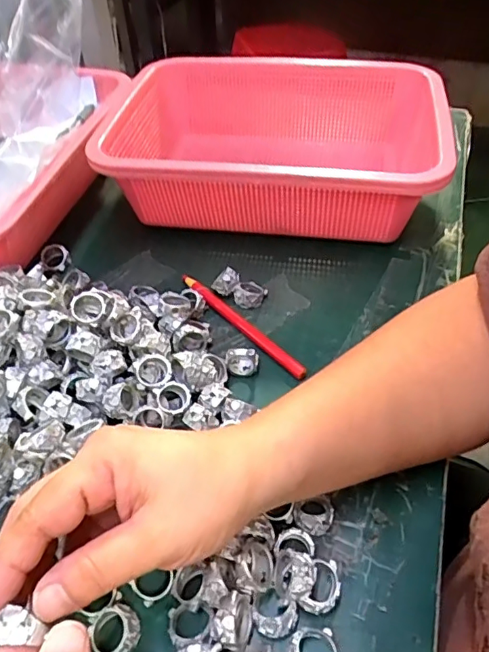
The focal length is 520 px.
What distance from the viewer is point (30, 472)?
30.6 cm

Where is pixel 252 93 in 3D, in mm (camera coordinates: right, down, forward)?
(9, -255, 568)

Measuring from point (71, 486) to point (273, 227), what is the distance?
0.31m

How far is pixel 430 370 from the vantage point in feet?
0.93

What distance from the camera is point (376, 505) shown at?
0.30 m

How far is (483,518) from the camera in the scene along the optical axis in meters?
0.23

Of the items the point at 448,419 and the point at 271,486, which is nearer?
the point at 271,486

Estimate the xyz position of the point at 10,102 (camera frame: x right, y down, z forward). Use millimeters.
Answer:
(-237, -227, 525)

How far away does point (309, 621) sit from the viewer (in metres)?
0.26

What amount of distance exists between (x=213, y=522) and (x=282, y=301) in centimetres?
23.7

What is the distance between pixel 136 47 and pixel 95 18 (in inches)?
43.28

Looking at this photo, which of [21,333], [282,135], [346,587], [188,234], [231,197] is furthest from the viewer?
[282,135]

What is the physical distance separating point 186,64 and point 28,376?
0.38 metres

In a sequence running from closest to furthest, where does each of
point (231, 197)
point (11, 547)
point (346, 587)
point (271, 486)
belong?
1. point (11, 547)
2. point (271, 486)
3. point (346, 587)
4. point (231, 197)

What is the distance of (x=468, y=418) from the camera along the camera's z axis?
0.951ft

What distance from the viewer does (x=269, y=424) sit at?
0.822 feet

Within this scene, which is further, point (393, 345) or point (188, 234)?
point (188, 234)

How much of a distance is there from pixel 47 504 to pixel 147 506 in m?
0.04

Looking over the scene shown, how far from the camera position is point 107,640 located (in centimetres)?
26.0

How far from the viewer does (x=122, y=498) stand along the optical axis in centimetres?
21.6

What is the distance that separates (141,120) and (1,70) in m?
0.14

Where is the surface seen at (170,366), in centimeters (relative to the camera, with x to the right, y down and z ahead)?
(-4.9, 2.7, 34.3)
